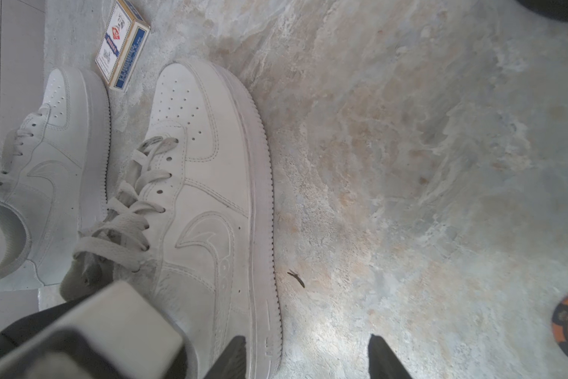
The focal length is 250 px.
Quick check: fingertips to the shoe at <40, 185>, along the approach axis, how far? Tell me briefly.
216 mm along the approach axis.
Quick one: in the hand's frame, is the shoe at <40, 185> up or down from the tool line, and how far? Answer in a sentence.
You'd move 30 mm down.
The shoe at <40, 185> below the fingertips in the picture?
No.
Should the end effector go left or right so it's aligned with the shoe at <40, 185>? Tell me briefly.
Left, that's it.
